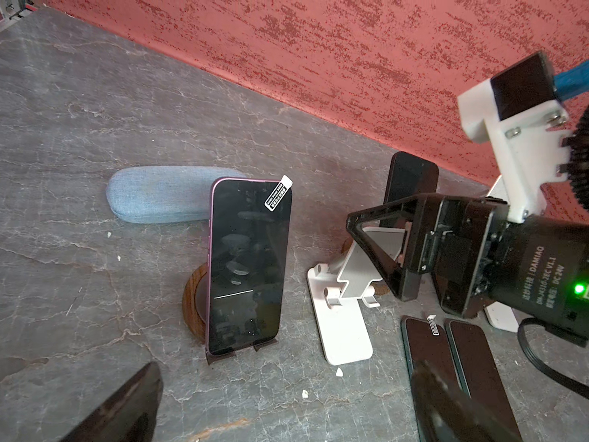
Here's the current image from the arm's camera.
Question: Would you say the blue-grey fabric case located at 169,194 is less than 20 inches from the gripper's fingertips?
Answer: yes

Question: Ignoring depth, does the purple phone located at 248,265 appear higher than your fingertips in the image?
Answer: Yes.

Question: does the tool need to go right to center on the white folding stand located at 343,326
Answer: yes

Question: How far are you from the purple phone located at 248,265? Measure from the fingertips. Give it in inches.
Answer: About 5.2 inches.

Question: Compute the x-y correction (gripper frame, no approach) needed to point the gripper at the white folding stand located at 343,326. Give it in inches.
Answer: You'd move 2.9 inches to the right and 6.1 inches down.

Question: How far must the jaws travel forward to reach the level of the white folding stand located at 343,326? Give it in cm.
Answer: About 17.0 centimeters along the axis.

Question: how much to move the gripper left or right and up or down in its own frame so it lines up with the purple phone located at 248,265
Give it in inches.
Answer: To center the purple phone located at 248,265 on the tool axis, the gripper moves 1.2 inches to the left and 1.5 inches down.

